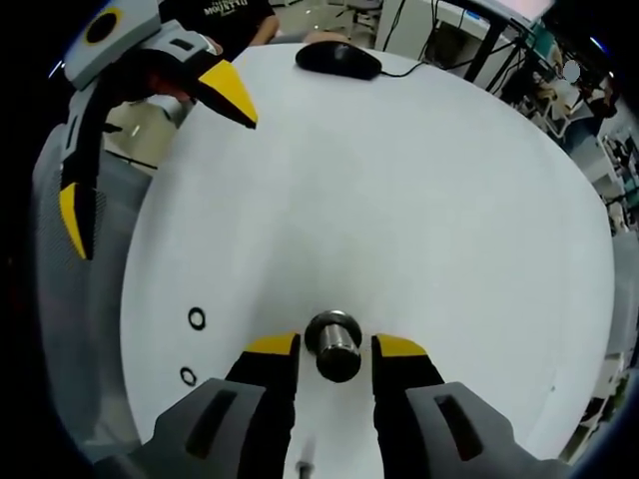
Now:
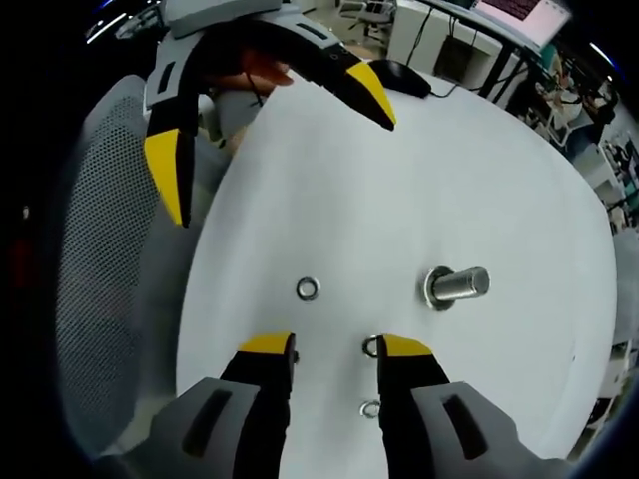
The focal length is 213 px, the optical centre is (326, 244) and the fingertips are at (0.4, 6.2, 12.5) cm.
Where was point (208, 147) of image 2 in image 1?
[126, 171]
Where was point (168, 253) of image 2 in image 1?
[106, 270]
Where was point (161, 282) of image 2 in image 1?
[104, 293]
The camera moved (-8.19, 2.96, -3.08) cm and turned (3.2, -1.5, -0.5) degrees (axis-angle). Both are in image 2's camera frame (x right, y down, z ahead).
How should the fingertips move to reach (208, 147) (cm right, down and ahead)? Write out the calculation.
In image 1: (126, 171)
Lens distortion: too large to triangulate
Depth by eye ≈ 17.9 cm
Right of the camera ≈ -12.3 cm
Down from the camera ≈ -10.1 cm
From the fingertips = (right, down, depth) - fingertips = (-12.3, -10.1, 17.9) - (0.4, 6.2, 12.5) = (-12.7, -16.3, 5.4) cm
If I closed now, would that point be between the fingertips? no
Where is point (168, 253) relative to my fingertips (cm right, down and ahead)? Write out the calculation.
In image 1: (106, 270)
Lens distortion: too large to triangulate
Depth by eye ≈ 16.8 cm
Right of the camera ≈ -15.7 cm
Down from the camera ≈ 0.9 cm
From the fingertips = (right, down, depth) - fingertips = (-15.7, 0.9, 16.8) - (0.4, 6.2, 12.5) = (-16.1, -5.3, 4.3) cm
If I closed now, would that point be between the fingertips? no
